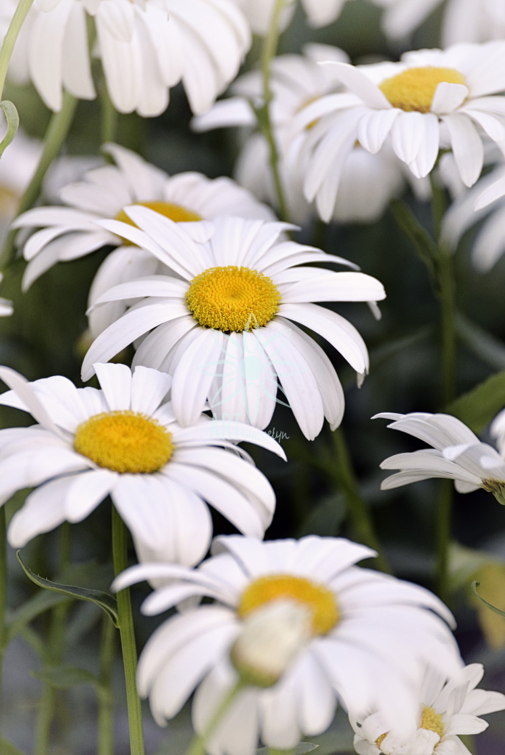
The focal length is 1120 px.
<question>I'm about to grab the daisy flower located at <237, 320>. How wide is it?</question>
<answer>7 cm</answer>
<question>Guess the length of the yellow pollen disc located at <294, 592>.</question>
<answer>2 cm</answer>
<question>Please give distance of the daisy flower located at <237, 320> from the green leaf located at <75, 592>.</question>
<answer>8 cm</answer>
